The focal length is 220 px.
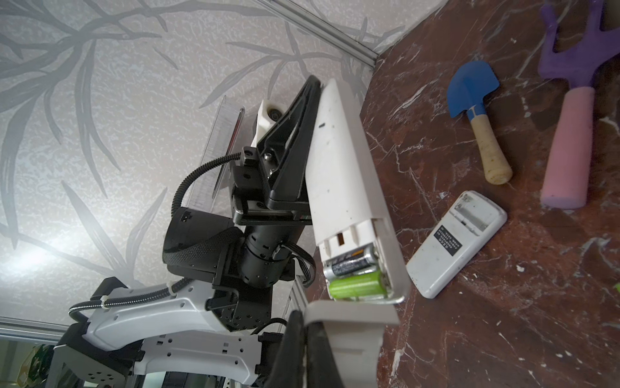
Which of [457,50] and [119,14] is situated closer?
[457,50]

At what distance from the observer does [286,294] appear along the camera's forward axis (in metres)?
0.774

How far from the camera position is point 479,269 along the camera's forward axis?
0.246 metres

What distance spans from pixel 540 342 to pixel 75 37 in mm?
980

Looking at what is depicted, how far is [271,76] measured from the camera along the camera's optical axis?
2.198 ft

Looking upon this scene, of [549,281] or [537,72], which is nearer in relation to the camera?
[549,281]

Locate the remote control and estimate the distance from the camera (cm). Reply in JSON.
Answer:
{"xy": [338, 161], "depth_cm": 13.2}

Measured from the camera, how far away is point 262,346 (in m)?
0.412

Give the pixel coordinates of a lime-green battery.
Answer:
[356,285]

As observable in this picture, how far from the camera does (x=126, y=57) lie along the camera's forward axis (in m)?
0.576

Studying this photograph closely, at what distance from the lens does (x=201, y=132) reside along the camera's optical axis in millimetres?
642

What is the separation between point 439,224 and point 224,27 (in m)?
0.712

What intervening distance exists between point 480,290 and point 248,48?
2.415 ft

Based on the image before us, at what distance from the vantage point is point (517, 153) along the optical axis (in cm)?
24.4

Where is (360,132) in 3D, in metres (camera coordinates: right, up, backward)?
(0.037, 0.037, -0.136)

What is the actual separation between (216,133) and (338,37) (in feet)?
1.527

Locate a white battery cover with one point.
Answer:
(352,330)

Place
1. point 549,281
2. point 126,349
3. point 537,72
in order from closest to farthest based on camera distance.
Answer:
1. point 549,281
2. point 537,72
3. point 126,349

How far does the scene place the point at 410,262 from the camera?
1.032 feet

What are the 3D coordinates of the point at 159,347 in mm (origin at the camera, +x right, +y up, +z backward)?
(-224, -223, -343)
